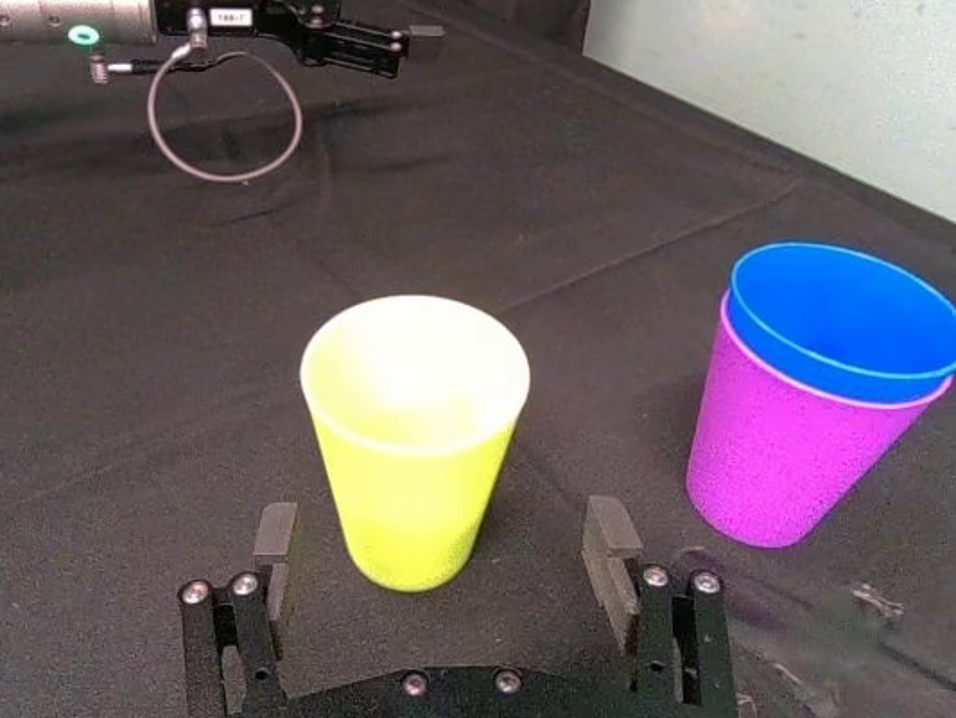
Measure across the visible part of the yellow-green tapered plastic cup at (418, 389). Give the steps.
Actual size ≈ 8.7 cm
Edge pixels: (392, 296), (466, 559)
Apparent size = √((466 − 392)² + (559 − 296)²) = 273 px
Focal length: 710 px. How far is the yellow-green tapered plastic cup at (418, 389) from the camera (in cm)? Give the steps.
Distance = focal length × actual size ÷ apparent size = 710 × 8.7 ÷ 273 = 22.6 cm
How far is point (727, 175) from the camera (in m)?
0.47
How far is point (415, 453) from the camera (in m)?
0.17
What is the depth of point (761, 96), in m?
0.79
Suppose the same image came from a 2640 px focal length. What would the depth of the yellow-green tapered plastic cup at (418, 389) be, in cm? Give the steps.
Distance = focal length × actual size ÷ apparent size = 2640 × 8.7 ÷ 273 = 84.1 cm
